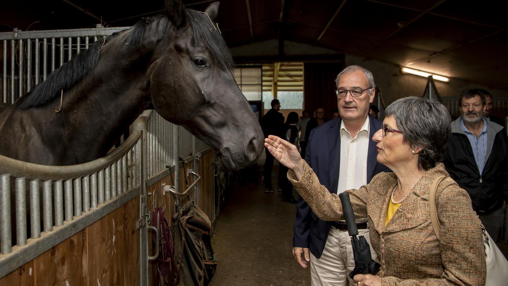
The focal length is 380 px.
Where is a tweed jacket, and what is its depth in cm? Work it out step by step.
Position in the image: (411, 228)
Endpoints: (287, 175), (484, 260)
Size in pixels = sqrt((484 - 287)^2 + (260 - 175)^2) = 215 px
Real size ≈ 62.3 cm
Depth = focal length * real size / size in pixels = 380 * 62.3 / 215 = 110.1 cm
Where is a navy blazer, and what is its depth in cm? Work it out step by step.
Position in the image: (328, 178)
Endpoints: (302, 246), (368, 115)
Size in pixels = sqrt((368 - 302)^2 + (246 - 115)^2) = 147 px
Real size ≈ 65.7 cm
Depth = focal length * real size / size in pixels = 380 * 65.7 / 147 = 169.8 cm
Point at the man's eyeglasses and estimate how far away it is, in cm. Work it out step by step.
Position in the image: (351, 92)
Endpoints: (335, 93), (372, 87)
Size in pixels = sqrt((372 - 335)^2 + (93 - 87)^2) = 37 px
Real size ≈ 15.8 cm
Depth = focal length * real size / size in pixels = 380 * 15.8 / 37 = 162.3 cm
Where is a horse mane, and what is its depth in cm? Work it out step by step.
Position in the image: (133, 39)
Endpoints: (16, 102), (217, 27)
Size in pixels = sqrt((217 - 16)^2 + (102 - 27)^2) = 215 px
Real size ≈ 74.6 cm
Depth = focal length * real size / size in pixels = 380 * 74.6 / 215 = 131.9 cm
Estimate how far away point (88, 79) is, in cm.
133.1
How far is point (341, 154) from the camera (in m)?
1.719
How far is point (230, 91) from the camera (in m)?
1.305
